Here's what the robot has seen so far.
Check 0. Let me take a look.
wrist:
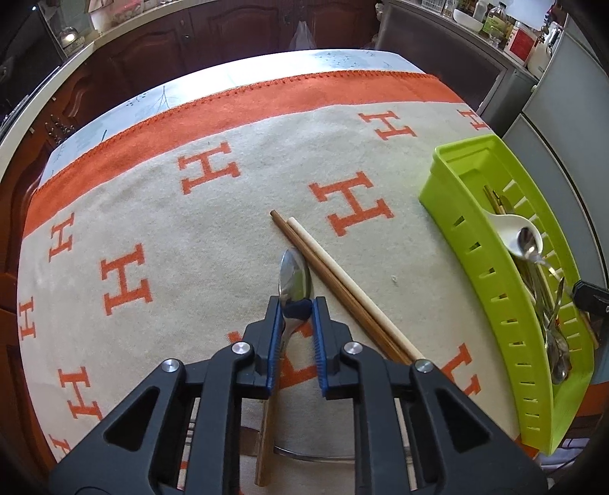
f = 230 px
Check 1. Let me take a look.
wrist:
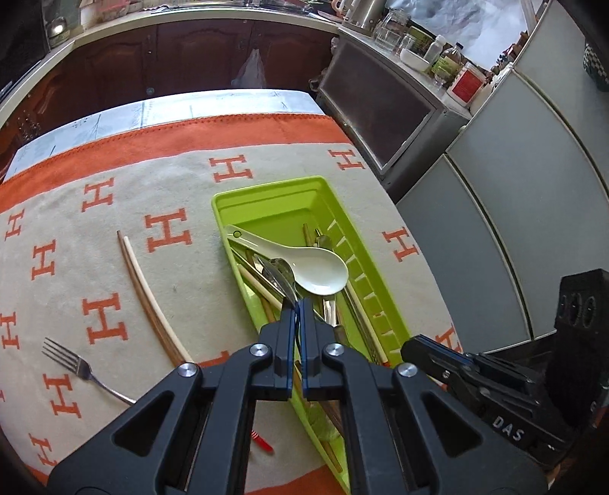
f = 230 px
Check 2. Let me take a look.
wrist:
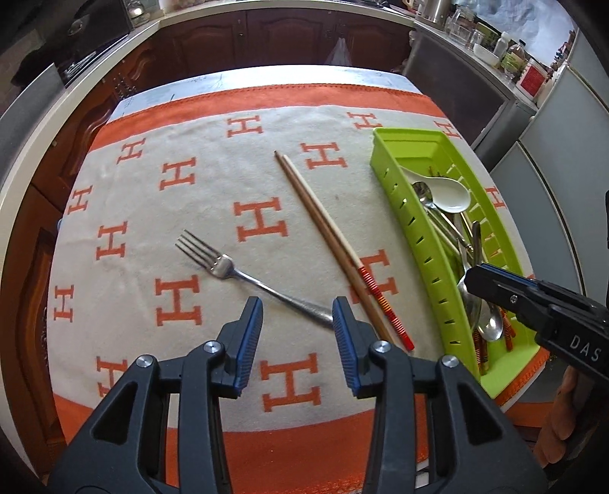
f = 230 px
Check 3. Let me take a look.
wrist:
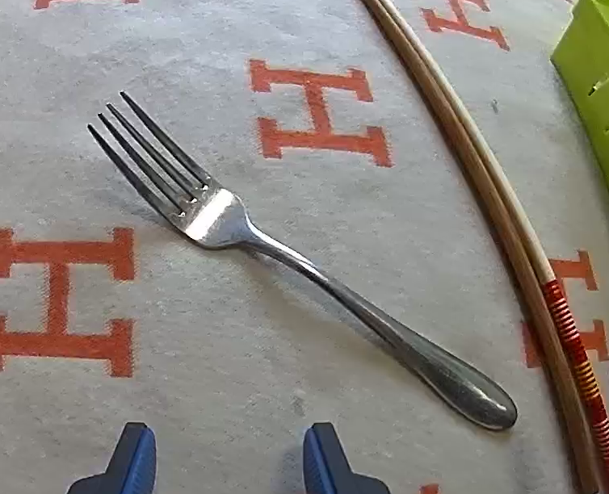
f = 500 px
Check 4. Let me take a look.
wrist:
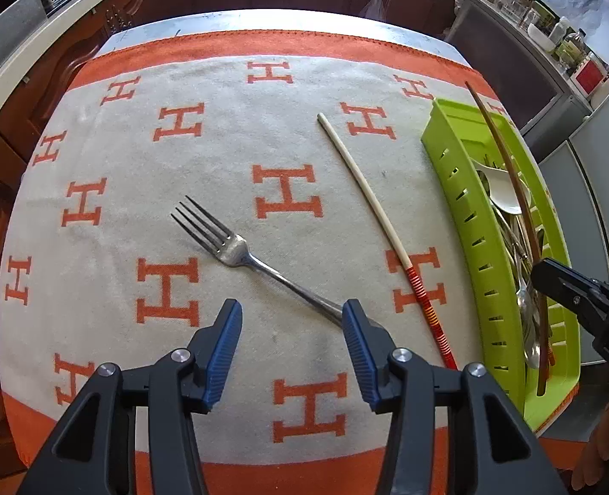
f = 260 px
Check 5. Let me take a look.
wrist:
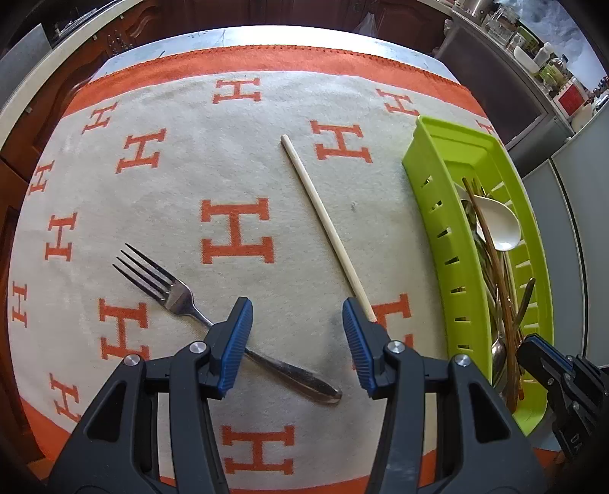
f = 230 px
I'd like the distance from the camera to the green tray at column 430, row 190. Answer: 14.8 cm.
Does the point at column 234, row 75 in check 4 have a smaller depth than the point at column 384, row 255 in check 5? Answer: No.
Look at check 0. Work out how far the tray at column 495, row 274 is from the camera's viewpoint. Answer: 10.9 cm.
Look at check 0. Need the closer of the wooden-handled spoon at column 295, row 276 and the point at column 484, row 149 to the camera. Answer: The wooden-handled spoon at column 295, row 276.
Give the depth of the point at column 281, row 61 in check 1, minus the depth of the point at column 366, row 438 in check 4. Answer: 64.5 cm.
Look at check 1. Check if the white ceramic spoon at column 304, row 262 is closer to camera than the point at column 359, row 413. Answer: No.
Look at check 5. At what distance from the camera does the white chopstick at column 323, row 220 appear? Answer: 15.1 cm.
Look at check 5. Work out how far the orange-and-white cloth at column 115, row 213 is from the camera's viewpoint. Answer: 13.9 cm.
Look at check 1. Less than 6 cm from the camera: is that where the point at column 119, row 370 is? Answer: No.
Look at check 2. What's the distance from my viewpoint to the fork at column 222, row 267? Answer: 19.6 cm.
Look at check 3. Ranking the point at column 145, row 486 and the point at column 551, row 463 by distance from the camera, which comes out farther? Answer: The point at column 551, row 463.
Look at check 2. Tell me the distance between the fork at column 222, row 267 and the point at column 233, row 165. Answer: 12.0 cm.
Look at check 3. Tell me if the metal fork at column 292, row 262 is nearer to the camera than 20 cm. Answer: Yes.
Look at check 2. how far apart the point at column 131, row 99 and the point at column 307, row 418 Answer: 59.9 cm.
